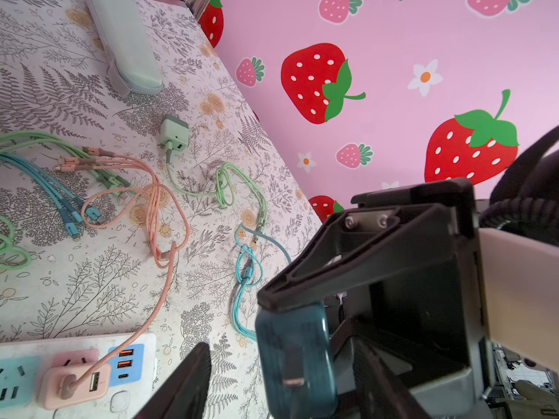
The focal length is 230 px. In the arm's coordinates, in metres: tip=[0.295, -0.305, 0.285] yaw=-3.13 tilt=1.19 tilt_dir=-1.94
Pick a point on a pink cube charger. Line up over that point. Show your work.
Pink cube charger: pixel (54, 392)
Going straight down, the gripper lands at: (281, 355)
Offset right in the picture: about -0.049 m
Offset up in the picture: about -0.013 m
Picture right, in the arm's axes = (cos(yaw), sin(yaw)) = (cos(-3.13), sin(-3.13)) = (-1.000, -0.012)
Picture up, in the arm's axes = (-sin(yaw), cos(yaw)) = (0.012, -1.000)
Move = offset right * picture right + offset up * picture up = -0.049 * (-1.000, -0.012) + (-0.013) * (0.012, -1.000) = (0.049, 0.014) m
Target = tip + move = (0.295, -0.305) + (0.049, 0.014) = (0.344, -0.291) m
Distance to move = sqrt(0.049^2 + 0.014^2) = 0.051 m
Lined up before moving (within 0.02 m)? 0.051 >= 0.02, so no
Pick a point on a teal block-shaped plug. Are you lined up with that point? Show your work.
Teal block-shaped plug: pixel (295, 362)
Going straight down, the gripper lands at: (281, 355)
Offset right in the picture: about -0.003 m
Offset up in the picture: about -0.003 m
Picture right, in the arm's axes = (cos(yaw), sin(yaw)) = (cos(-3.13), sin(-3.13)) = (-1.000, -0.012)
Picture up, in the arm's axes = (-sin(yaw), cos(yaw)) = (0.012, -1.000)
Move = offset right * picture right + offset up * picture up = -0.003 * (-1.000, -0.012) + (-0.003) * (0.012, -1.000) = (0.003, 0.003) m
Target = tip + move = (0.295, -0.305) + (0.003, 0.003) = (0.298, -0.302) m
Distance to move = sqrt(0.003^2 + 0.003^2) = 0.004 m
Lined up (within 0.02 m)? 0.004 < 0.02, so yes
